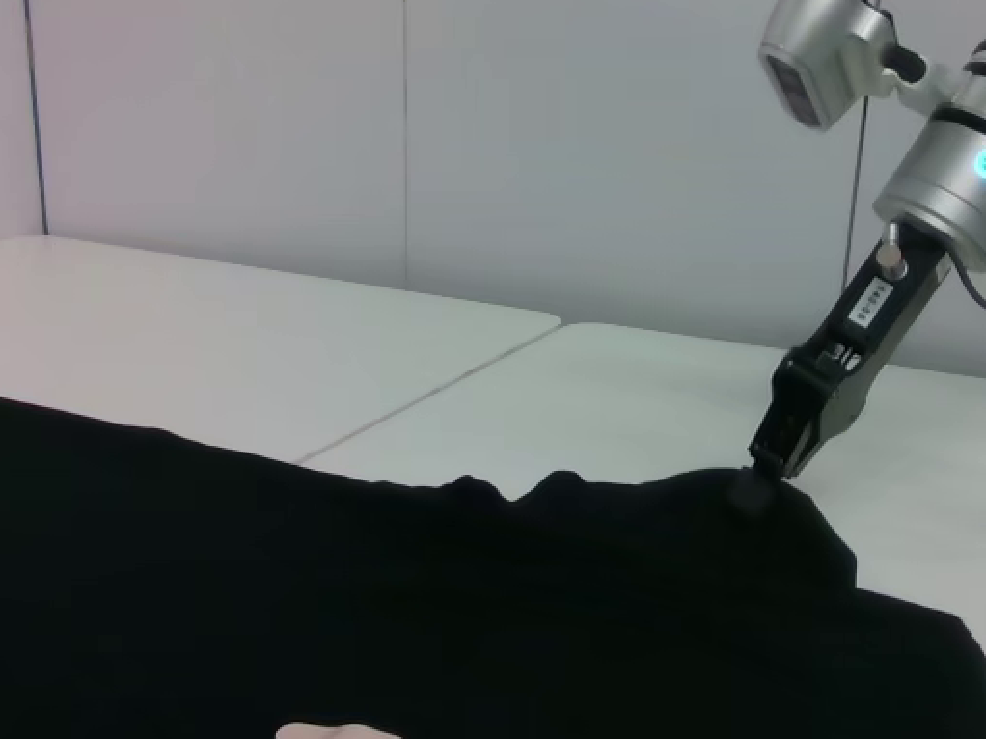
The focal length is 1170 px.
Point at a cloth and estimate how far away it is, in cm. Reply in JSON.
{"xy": [199, 631], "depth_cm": 45.0}
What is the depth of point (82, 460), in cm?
60.5
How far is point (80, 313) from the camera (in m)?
0.872
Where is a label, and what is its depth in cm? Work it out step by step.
Pixel: (876, 294)
Edges: (857, 323), (884, 283)
Size in pixels = √((884 - 857)² + (323 - 283)²) = 48 px
Physical size ≈ 2.0 cm
Distance from the camera = focal length · physical size / size in pixels = 1170 · 2.0 / 48 = 48.8 cm
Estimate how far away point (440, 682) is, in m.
0.418
